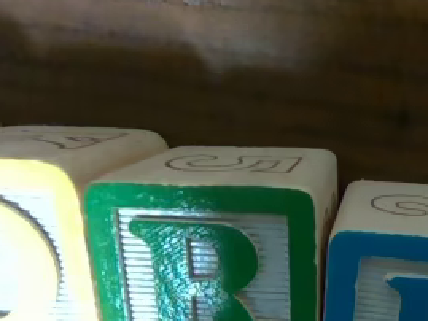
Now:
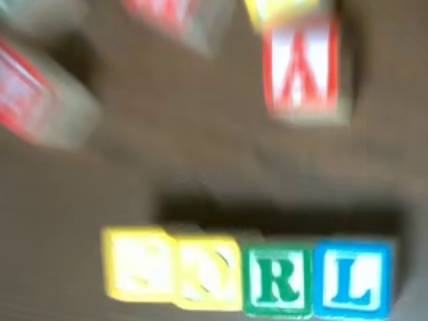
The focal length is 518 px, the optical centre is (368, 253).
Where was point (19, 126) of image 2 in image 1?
out of view
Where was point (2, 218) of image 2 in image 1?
out of view
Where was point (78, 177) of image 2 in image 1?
out of view
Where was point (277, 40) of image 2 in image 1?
out of view
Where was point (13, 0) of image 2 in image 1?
out of view
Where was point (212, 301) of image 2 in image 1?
out of view
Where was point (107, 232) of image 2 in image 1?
out of view
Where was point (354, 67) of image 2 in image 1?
out of view
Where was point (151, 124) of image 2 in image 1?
out of view
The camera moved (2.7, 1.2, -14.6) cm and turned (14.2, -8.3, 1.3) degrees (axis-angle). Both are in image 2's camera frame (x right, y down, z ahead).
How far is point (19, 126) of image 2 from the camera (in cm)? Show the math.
In image 1: out of view, so can't triangulate
Depth ≈ 23.1 cm
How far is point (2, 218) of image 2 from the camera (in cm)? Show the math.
In image 1: out of view, so can't triangulate
Depth ≈ 27.3 cm
